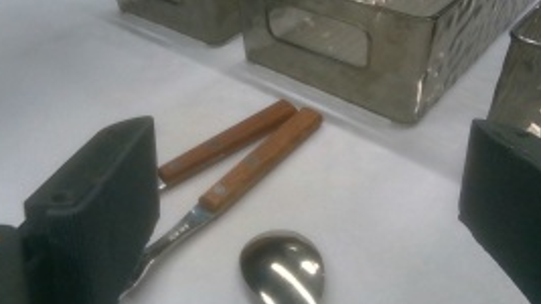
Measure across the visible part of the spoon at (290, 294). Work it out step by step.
Physical size ≈ 3.0 cm
Edges: (254, 297), (321, 292)
Size in the image = √((321 − 254)² + (297 − 292)²) = 67 px
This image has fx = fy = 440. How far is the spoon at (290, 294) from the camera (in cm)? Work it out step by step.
Distance = focal length × physical size ÷ size in the image = 440 × 3.0 ÷ 67 = 19.7 cm
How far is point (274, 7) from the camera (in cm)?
30.3
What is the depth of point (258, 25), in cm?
32.5
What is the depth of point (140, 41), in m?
0.399
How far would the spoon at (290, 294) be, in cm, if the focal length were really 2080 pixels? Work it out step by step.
Distance = focal length × physical size ÷ size in the image = 2080 × 3.0 ÷ 67 = 93.1 cm
